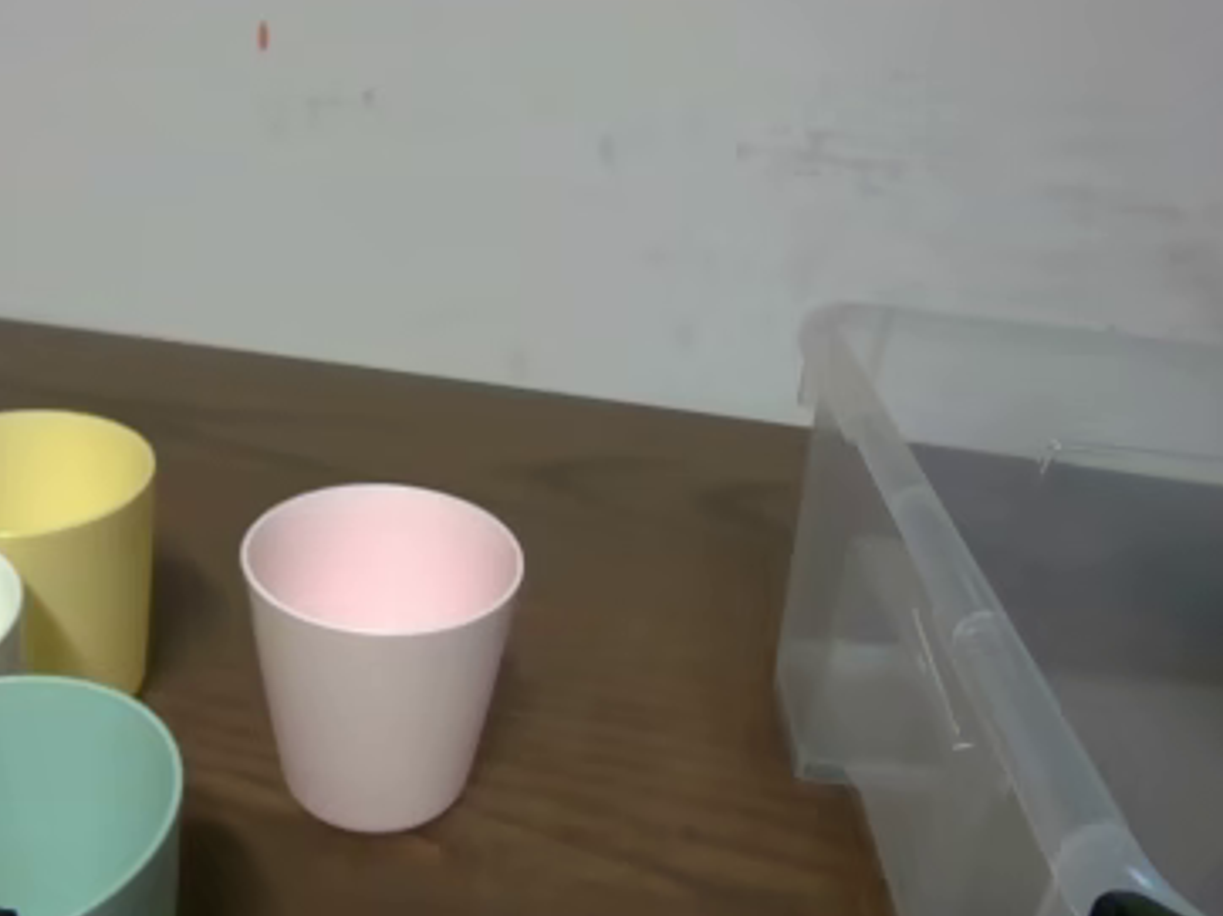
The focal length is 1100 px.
I'd like to know the width of the pink cup at x=380, y=566.
about 6.7cm
how far away is the pink cup at x=380, y=566 from the camera in this shot
about 34.2cm
Could you tell me how long the pink cup at x=380, y=566 is in the real world?
about 10.3cm
What's the as-the-crow-flies distance from the pink cup at x=380, y=566 to the container at x=1096, y=566?
about 26.0cm
